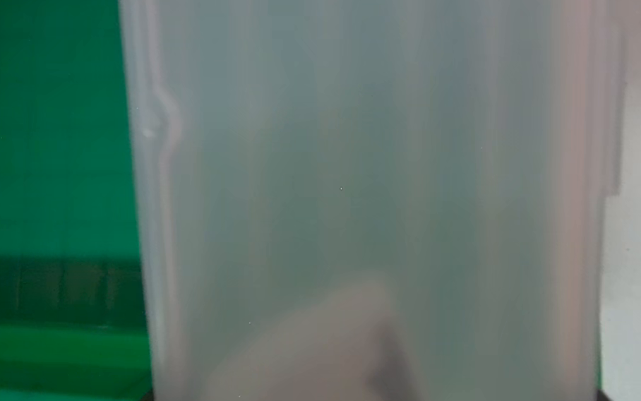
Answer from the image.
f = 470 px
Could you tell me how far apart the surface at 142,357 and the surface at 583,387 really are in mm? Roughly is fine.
228

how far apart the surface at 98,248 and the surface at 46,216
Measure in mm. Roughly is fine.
37

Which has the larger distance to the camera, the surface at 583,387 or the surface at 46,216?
surface at 46,216

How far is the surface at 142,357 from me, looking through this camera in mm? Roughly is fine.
261

